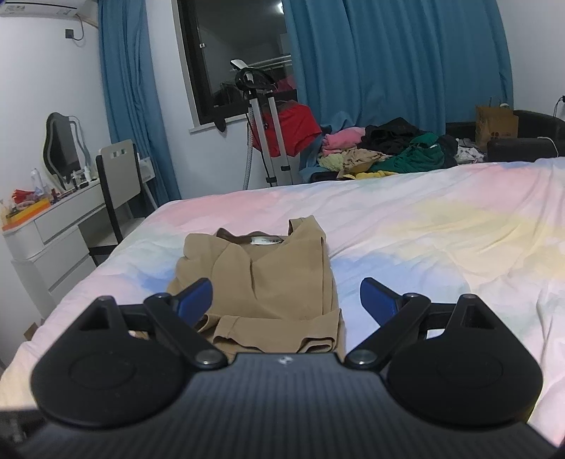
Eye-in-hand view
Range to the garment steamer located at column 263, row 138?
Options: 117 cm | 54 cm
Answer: 117 cm
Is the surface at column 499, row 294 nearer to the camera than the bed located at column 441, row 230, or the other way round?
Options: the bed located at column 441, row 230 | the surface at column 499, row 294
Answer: the surface at column 499, row 294
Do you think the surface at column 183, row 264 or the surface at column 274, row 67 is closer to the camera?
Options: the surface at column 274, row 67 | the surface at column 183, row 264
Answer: the surface at column 183, row 264
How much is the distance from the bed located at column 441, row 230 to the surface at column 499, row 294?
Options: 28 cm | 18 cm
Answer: 18 cm
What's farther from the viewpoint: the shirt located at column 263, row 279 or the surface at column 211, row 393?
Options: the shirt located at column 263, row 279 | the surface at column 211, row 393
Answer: the shirt located at column 263, row 279
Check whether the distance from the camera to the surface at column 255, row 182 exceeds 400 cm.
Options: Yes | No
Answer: No
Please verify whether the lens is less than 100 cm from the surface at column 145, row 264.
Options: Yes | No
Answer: Yes
